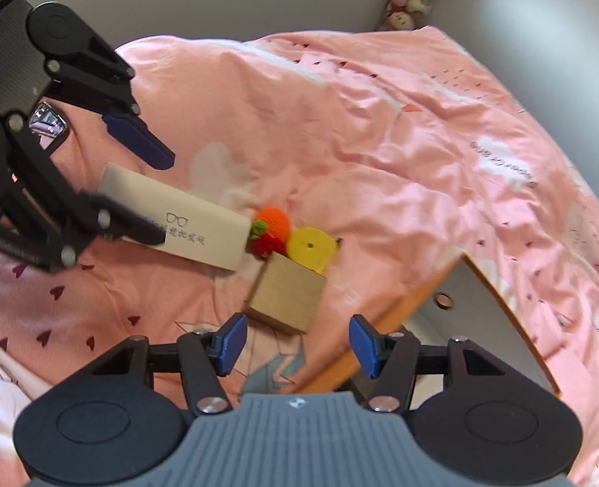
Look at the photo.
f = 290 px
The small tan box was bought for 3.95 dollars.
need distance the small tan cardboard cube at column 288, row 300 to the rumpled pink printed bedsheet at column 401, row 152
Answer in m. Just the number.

0.290

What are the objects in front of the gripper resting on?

They are resting on rumpled pink printed bedding.

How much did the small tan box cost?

The small tan box cost 3.95 dollars.

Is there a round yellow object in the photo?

Yes, there is a round yellow object in the photo.

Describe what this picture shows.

A black gripper with blue fingertips faces a few small items, including a tan box and colourful round objects, on pink printed fabric, with an open box on the right and another black gripper on the left.

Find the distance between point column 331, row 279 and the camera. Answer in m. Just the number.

0.313

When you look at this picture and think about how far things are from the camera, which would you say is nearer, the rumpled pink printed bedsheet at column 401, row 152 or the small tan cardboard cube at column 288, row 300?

small tan cardboard cube

